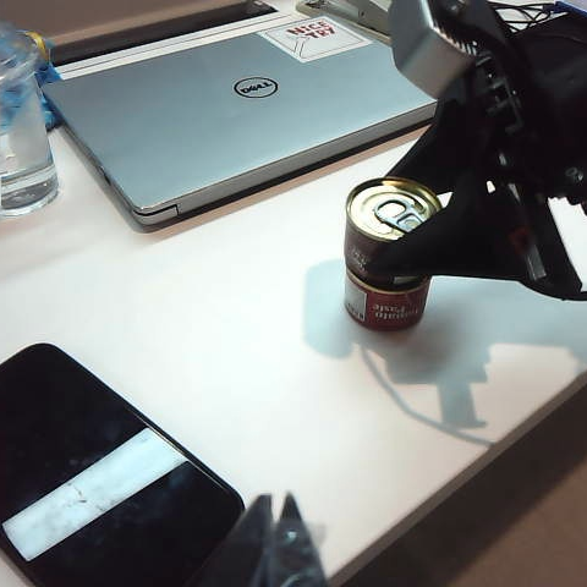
(1) The black phone - right of the hand or not?
[A] Yes [B] No
Solution: B
(2) By how much, and which way, is the laptop off to the side of the gripper?
[A] left 0.11 meters [B] right 0.11 meters
Solution: A
(3) how far forward must the claw go to be level with the black phone
[A] 0.06 meters [B] 0.44 meters [C] 0.12 meters [D] 0.23 meters
Solution: C
